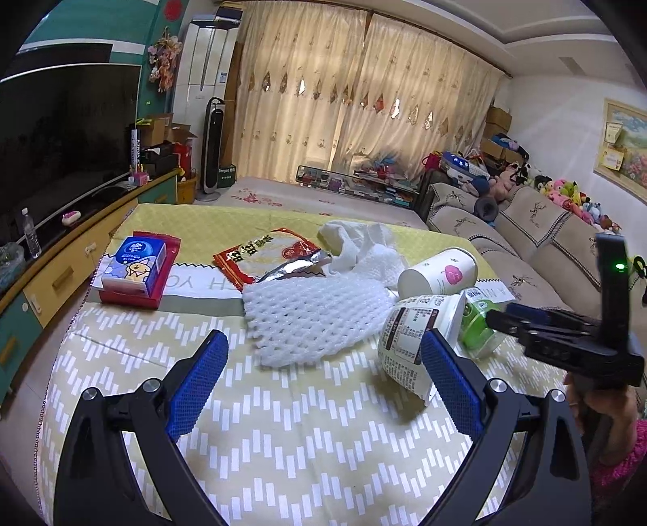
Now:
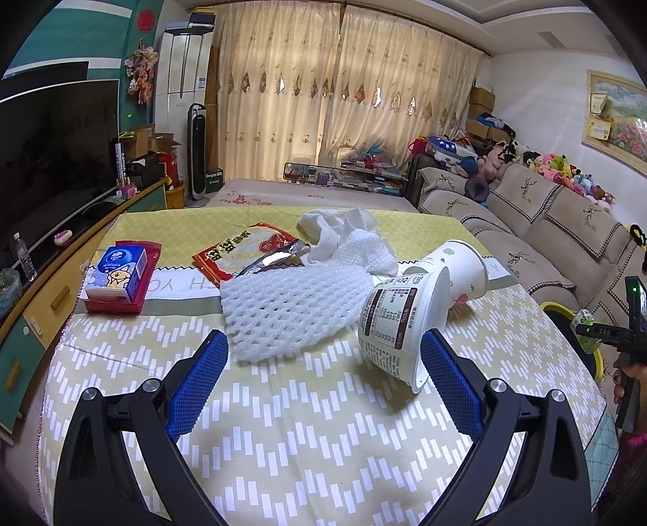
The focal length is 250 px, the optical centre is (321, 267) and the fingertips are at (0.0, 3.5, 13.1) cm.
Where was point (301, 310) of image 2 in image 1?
[324, 321]
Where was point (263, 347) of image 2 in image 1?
[286, 354]
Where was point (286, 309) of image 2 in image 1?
[310, 318]
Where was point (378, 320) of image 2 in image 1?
[400, 336]
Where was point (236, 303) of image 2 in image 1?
[260, 308]
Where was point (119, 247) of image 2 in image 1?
[137, 238]
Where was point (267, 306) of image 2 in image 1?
[291, 313]
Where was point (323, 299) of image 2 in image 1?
[344, 311]
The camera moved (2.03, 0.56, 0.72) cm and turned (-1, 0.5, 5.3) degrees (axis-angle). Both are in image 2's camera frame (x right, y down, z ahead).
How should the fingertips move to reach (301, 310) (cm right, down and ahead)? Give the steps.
In image 1: (324, 321)
Lens distortion: small
With the camera's turn undone = (324, 321) rotated by (1, -0.5, -5.3) degrees = (327, 316)
Parallax in x = 327 − 301 = 26 px
Pixels from centre = 327 − 321 = 6 px
Depth = (focal length × move right − pixels from centre × move ahead) / parallax = (250 × 2.03 − 6 × 0.72) / 26 = (507.5 − 4.32) / 26 = 503.18 / 26 = 19.4 cm
Right of the camera = (x − centre x) × depth / focal length = (301 − 321) × 19.4 / 250 = -1.6 cm
Down from the camera = (y − centre y) × depth / focal length = (310 − 267) × 19.4 / 250 = 3.3 cm
From the fingertips = (right, down, depth) − fingertips = (-1.6, 3.3, 19.4) − (0.0, 3.5, 13.1) = (-1.6, -0.2, 6.3) cm
Would the fingertips close on that exact spot? no
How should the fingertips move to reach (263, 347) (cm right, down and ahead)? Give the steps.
In image 1: (286, 354)
Lens distortion: too large to triangulate
Depth ≈ 17.4 cm
Right of the camera ≈ -4.3 cm
Down from the camera ≈ 5.9 cm
From the fingertips = (right, down, depth) − fingertips = (-4.3, 5.9, 17.4) − (0.0, 3.5, 13.1) = (-4.3, 2.4, 4.3) cm
Would the fingertips close on that exact spot? no
